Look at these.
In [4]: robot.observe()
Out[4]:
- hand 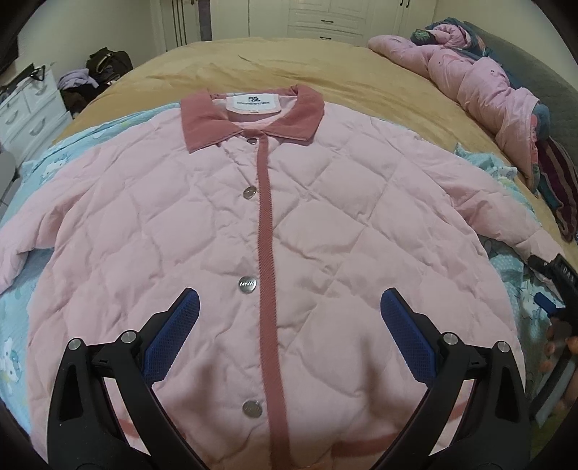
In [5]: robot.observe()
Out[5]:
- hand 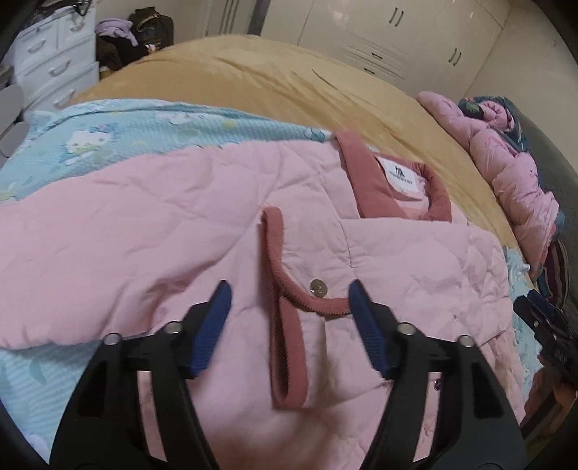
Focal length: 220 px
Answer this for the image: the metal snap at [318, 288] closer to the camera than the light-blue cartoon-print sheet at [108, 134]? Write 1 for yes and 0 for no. 1
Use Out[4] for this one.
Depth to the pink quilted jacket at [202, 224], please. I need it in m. It's roughly 0.203 m from the lens.
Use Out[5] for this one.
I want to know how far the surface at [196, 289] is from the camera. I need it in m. Looks like 0.140 m.
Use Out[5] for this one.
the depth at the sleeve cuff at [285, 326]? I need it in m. 0.127 m from the camera.
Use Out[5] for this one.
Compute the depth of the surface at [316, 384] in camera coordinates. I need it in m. Roughly 0.117 m.
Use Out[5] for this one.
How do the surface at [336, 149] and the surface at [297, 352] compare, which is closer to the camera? The surface at [297, 352], I think.
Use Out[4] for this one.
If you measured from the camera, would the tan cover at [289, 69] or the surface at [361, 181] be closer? The surface at [361, 181].
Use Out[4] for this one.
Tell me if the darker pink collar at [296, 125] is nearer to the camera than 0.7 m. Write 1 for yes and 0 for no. 1
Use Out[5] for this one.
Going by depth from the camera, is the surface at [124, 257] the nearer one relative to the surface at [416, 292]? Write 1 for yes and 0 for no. 1
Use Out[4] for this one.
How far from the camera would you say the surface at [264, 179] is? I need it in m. About 0.240 m from the camera.
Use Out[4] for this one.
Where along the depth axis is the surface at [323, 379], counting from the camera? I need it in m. I'd estimate 0.128 m.
